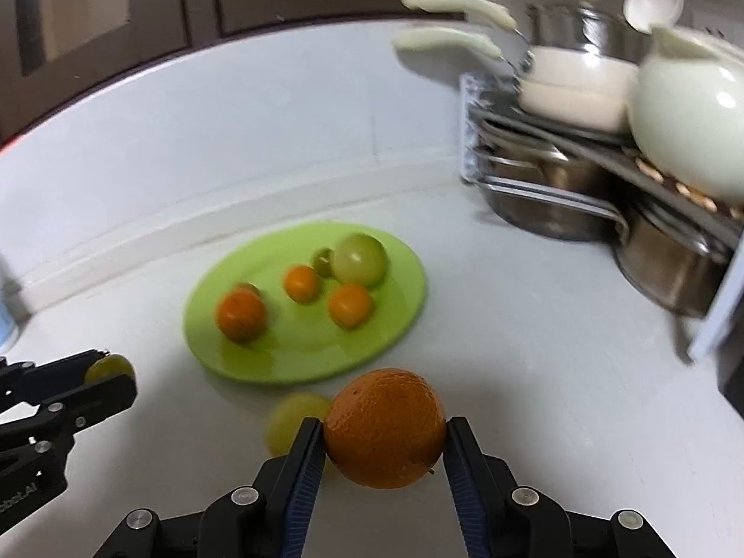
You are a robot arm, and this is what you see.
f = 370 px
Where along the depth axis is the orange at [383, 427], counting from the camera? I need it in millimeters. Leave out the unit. 104
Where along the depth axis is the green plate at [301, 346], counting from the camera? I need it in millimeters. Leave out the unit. 286
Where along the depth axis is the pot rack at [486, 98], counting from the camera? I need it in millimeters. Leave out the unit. 411
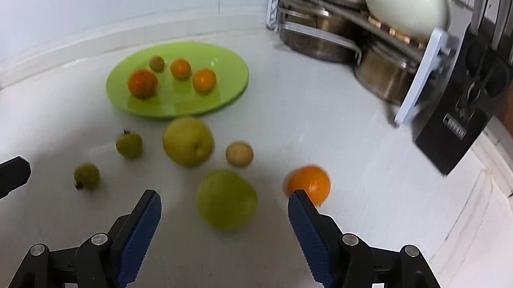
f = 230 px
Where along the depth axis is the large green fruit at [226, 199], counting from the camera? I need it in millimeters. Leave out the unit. 166
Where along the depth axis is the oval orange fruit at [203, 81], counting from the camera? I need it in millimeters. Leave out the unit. 310
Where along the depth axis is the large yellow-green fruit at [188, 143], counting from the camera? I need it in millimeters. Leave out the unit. 214
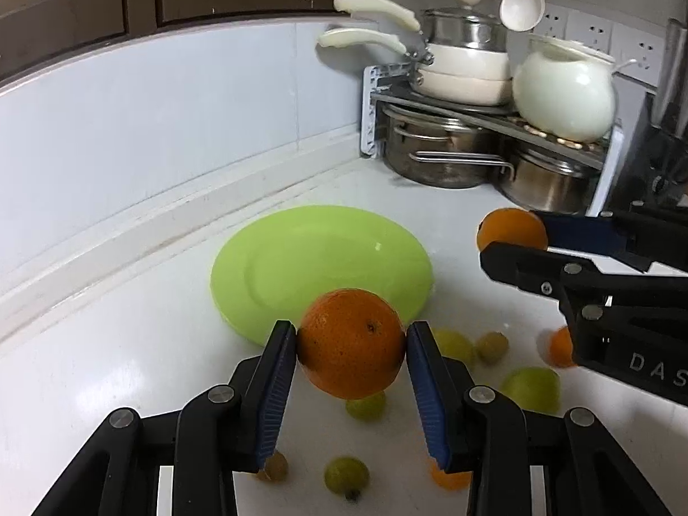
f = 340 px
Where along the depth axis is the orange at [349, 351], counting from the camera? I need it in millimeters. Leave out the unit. 109
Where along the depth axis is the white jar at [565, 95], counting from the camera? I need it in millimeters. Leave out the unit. 336
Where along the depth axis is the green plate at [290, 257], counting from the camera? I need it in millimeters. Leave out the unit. 376
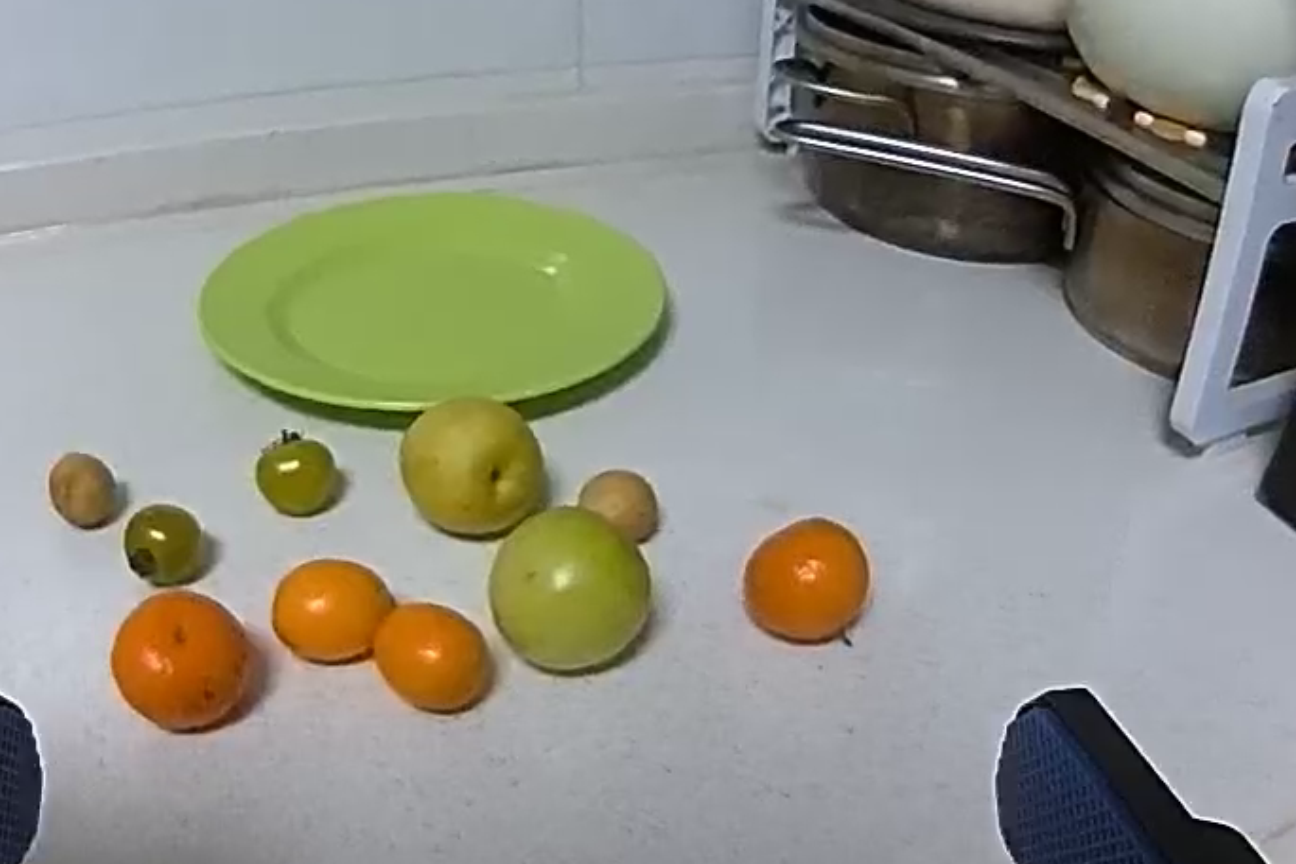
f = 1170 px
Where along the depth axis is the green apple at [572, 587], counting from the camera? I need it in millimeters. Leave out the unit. 340
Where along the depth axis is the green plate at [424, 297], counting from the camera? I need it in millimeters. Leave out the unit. 582
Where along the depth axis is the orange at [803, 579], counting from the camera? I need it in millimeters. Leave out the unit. 355
